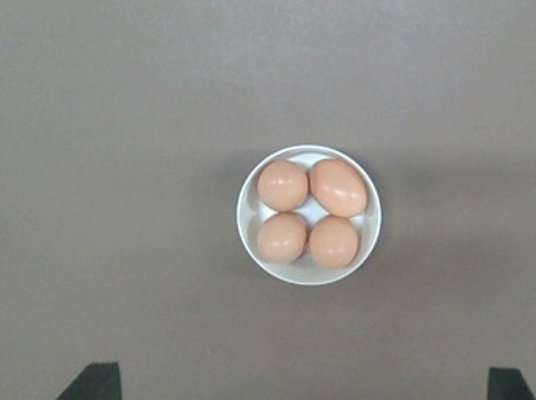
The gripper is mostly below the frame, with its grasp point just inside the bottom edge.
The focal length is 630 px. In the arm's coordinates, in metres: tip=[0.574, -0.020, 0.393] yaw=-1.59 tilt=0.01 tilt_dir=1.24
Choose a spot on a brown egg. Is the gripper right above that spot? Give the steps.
Brown egg: at (335, 182)
Spot straight below the gripper: (338, 180)
Gap right in the image ~ -0.003 m
Gap up in the image ~ -0.002 m
Image right, in the arm's axes = (cos(yaw), sin(yaw)) = (cos(-1.59), sin(-1.59)) = (-0.019, -1.000)
Image up, in the arm's axes = (-sin(yaw), cos(yaw)) = (1.000, -0.019)
Move = gap right * image right + gap up * image up = -0.003 * (-0.019, -1.000) + (-0.002) * (1.000, -0.019) = (-0.002, 0.003) m
Target = tip + move = (0.574, -0.020) + (-0.002, 0.003) = (0.572, -0.017) m
Length of the move = sqrt((-0.002)**2 + 0.003**2) = 0.004 m
Lined up (within 0.02 m)? 0.004 < 0.02, so yes
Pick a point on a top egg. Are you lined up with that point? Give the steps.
Top egg: at (285, 179)
Spot straight below the gripper: (338, 180)
Gap right in the image ~ -0.044 m
Gap up in the image ~ 0.002 m
Image right, in the arm's axes = (cos(yaw), sin(yaw)) = (cos(-1.59), sin(-1.59)) = (-0.019, -1.000)
Image up, in the arm's axes = (-sin(yaw), cos(yaw)) = (1.000, -0.019)
Move = gap right * image right + gap up * image up = -0.044 * (-0.019, -1.000) + 0.002 * (1.000, -0.019) = (0.003, 0.044) m
Target = tip + move = (0.574, -0.020) + (0.003, 0.044) = (0.577, 0.024) m
Length of the move = sqrt(0.003**2 + 0.044**2) = 0.044 m
Lined up (within 0.02 m)? 0.044 >= 0.02, so no
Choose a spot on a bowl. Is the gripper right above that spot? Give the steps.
Bowl: at (253, 211)
Spot straight below the gripper: (338, 180)
Gap right in the image ~ -0.074 m
Gap up in the image ~ -0.028 m
Image right, in the arm's axes = (cos(yaw), sin(yaw)) = (cos(-1.59), sin(-1.59)) = (-0.019, -1.000)
Image up, in the arm's axes = (-sin(yaw), cos(yaw)) = (1.000, -0.019)
Move = gap right * image right + gap up * image up = -0.074 * (-0.019, -1.000) + (-0.028) * (1.000, -0.019) = (-0.027, 0.075) m
Target = tip + move = (0.574, -0.020) + (-0.027, 0.075) = (0.547, 0.055) m
Length of the move = sqrt((-0.027)**2 + 0.075**2) = 0.080 m
Lined up (within 0.02 m)? 0.080 >= 0.02, so no
